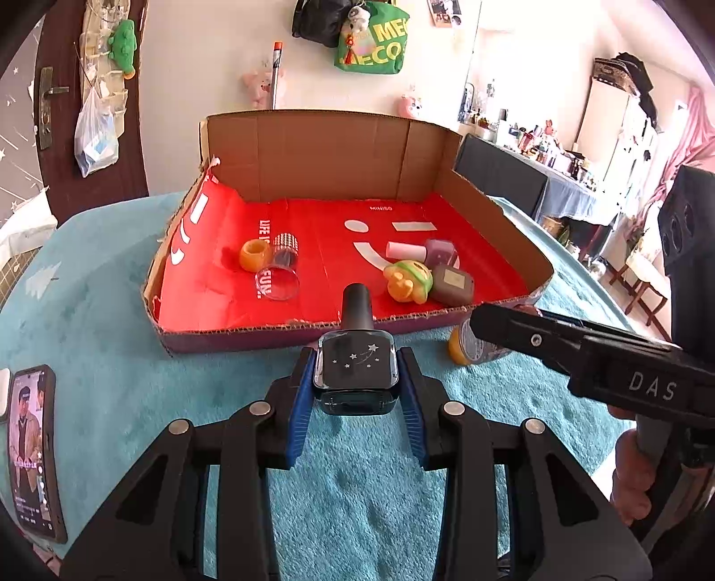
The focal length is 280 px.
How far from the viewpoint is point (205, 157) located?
0.957 feet

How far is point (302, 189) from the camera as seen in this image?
1.255 ft

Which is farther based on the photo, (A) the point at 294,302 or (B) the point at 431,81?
(B) the point at 431,81

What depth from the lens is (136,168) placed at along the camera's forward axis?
3.128 feet

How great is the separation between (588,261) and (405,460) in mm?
2413

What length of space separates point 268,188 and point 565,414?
453 millimetres

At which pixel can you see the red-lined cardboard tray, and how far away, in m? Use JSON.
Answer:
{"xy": [250, 336], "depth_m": 0.174}

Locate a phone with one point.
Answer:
[34, 452]

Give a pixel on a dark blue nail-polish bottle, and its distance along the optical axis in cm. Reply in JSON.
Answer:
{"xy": [356, 364], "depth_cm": 10.7}

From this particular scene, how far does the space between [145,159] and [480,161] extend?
1.85 m

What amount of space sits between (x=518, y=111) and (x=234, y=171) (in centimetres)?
195.4

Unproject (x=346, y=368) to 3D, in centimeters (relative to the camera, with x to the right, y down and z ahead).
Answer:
(-0.4, 3.3, 10.6)

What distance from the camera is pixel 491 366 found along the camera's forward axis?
0.722 ft

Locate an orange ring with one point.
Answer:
[255,255]

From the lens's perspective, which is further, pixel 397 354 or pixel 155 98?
pixel 155 98

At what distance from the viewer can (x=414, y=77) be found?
1.14 metres

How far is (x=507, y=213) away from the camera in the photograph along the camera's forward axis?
0.52m

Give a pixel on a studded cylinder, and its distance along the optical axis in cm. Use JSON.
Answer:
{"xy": [285, 248], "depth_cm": 26.0}

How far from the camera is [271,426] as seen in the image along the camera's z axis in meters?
0.07

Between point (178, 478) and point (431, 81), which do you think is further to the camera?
point (431, 81)

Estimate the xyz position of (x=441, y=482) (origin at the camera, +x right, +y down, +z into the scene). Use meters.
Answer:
(0.057, 0.130, 0.142)

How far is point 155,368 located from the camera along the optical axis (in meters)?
0.17
